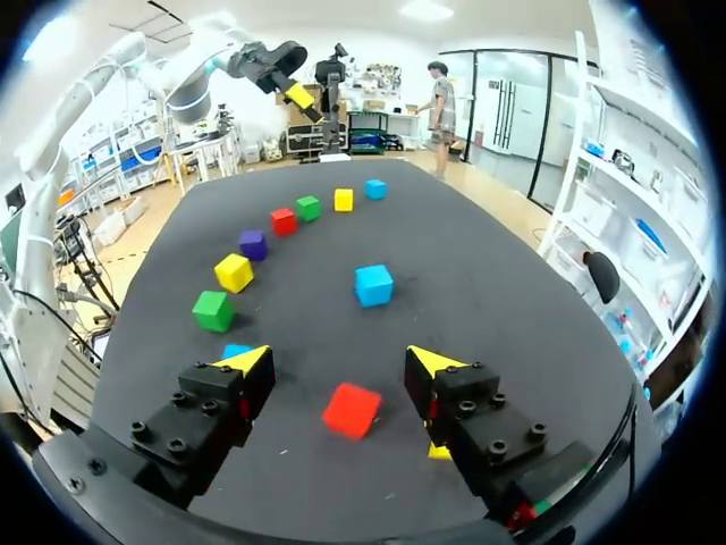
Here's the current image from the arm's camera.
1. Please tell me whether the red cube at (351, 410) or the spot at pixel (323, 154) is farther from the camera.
The spot at pixel (323, 154), by depth.
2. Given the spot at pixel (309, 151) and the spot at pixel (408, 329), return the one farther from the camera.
The spot at pixel (309, 151) is deeper.
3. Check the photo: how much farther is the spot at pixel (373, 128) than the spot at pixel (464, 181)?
0.91 m.
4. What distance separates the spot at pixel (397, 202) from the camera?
Approximately 0.46 m.
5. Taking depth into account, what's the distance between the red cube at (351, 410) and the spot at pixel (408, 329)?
My estimate is 0.11 m.
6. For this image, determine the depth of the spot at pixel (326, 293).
It's roughly 0.26 m from the lens.
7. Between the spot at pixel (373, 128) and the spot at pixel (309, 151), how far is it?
Around 1.40 m.
